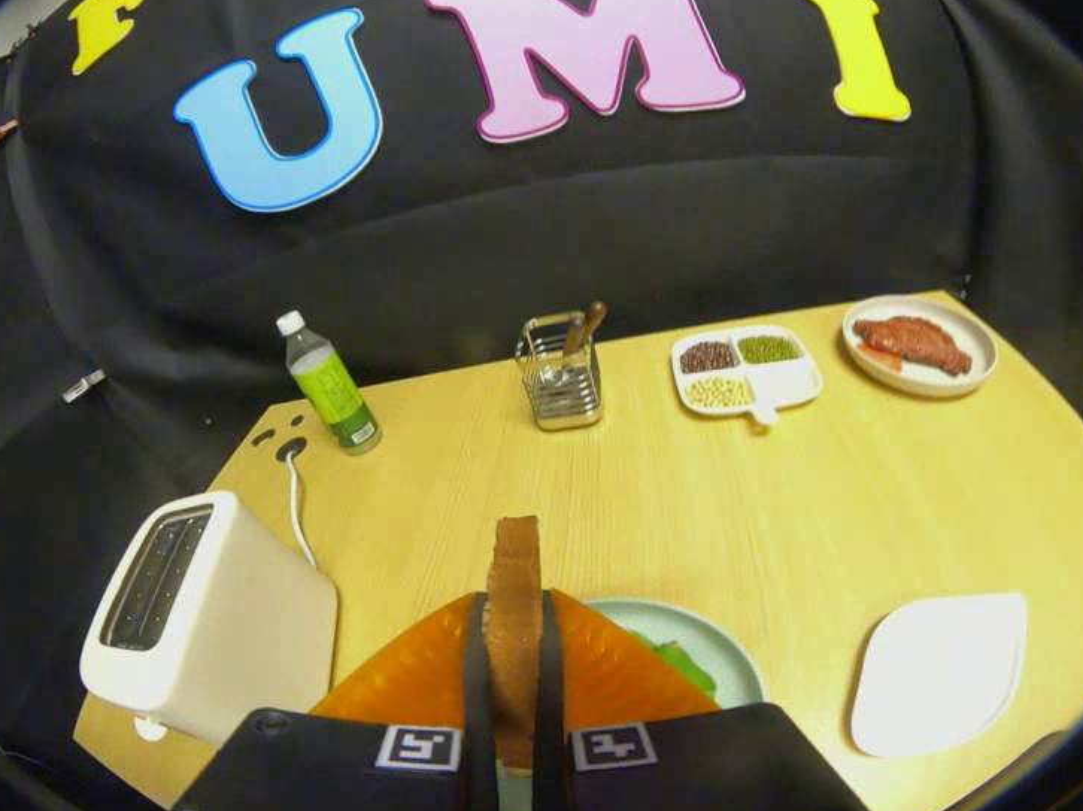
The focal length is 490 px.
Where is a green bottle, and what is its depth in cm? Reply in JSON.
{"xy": [328, 388], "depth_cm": 54.2}
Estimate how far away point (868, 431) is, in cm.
37.8
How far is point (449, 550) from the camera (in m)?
0.420
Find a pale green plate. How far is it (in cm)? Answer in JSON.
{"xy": [730, 655], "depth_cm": 24.9}
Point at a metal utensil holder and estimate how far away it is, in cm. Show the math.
Pixel: (560, 374)
Edges: (522, 381), (597, 362)
Span in pixels = √((597 − 522)² + (381 − 362)²) = 77 px
True span ≈ 8.1 cm
Depth = focal length × true span ÷ span in pixels = 490 × 8.1 ÷ 77 = 51.5 cm
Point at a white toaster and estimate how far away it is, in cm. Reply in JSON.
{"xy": [209, 625], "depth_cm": 21.1}
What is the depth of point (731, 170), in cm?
51.5
